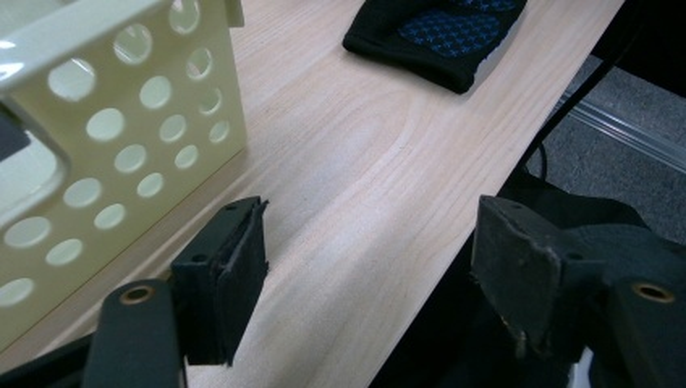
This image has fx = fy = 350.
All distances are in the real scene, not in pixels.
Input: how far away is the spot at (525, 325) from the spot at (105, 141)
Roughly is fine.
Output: 11 cm
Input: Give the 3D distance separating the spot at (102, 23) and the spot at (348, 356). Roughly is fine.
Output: 11 cm
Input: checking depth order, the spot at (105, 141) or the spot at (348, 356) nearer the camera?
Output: the spot at (105, 141)
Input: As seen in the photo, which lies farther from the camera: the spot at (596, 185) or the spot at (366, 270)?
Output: the spot at (596, 185)
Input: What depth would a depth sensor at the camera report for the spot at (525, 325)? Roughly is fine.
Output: 7 cm
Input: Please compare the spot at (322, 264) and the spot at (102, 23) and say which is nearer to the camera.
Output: the spot at (102, 23)
